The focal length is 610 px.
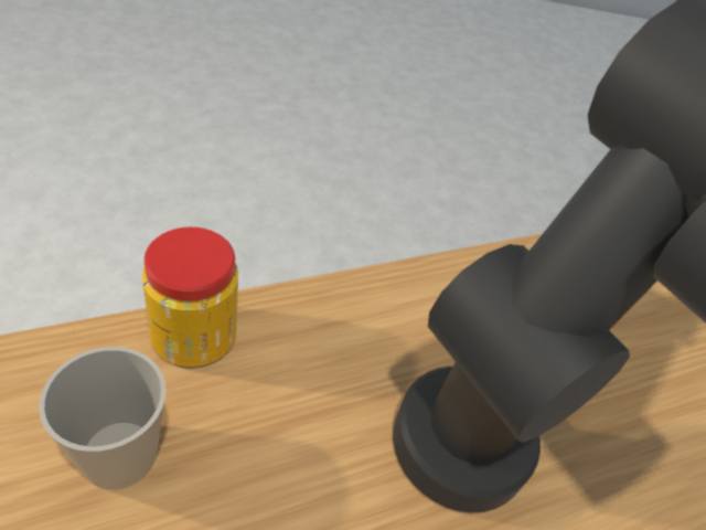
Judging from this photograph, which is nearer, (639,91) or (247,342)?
(639,91)

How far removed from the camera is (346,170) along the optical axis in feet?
7.346

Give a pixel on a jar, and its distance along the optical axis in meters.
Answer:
(191, 295), 0.441 meters

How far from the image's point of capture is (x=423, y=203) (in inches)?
85.87

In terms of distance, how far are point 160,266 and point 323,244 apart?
1521 millimetres

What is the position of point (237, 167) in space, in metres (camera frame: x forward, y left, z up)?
(2.153, 0.404, 0.342)

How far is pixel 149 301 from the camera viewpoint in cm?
45.9

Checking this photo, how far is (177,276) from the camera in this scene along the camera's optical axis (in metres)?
0.442

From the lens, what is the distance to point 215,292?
451 millimetres

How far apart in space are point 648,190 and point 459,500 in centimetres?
26.0

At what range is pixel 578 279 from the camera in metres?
0.334

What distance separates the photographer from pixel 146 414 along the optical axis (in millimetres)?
447

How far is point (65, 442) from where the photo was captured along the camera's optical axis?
1.199 ft

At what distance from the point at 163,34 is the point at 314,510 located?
264.4 cm

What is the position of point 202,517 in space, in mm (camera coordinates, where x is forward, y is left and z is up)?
(429, 105, -176)

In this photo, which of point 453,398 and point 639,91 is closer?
point 639,91

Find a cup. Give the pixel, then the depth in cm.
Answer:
(106, 414), 45.0 cm

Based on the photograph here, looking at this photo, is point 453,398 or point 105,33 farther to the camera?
point 105,33

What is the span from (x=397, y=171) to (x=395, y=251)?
41.7cm
